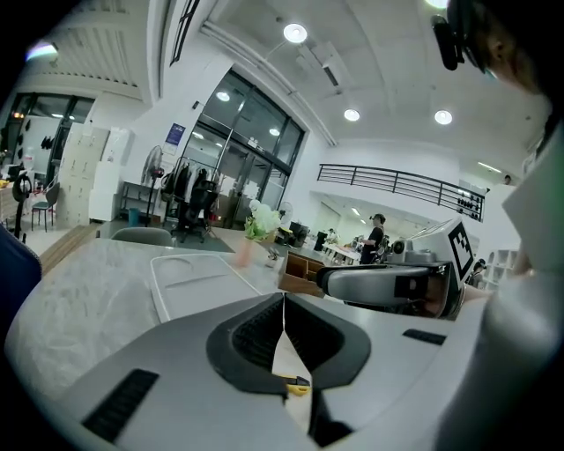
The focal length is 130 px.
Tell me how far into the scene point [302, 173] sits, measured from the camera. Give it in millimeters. roughly 4846 millimeters
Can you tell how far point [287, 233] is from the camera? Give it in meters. roughly 4.43 meters
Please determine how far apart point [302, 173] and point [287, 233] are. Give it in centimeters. roughly 238 centimeters
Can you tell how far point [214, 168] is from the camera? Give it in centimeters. roughly 296 centimeters
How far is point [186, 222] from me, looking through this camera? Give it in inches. roughly 90 inches
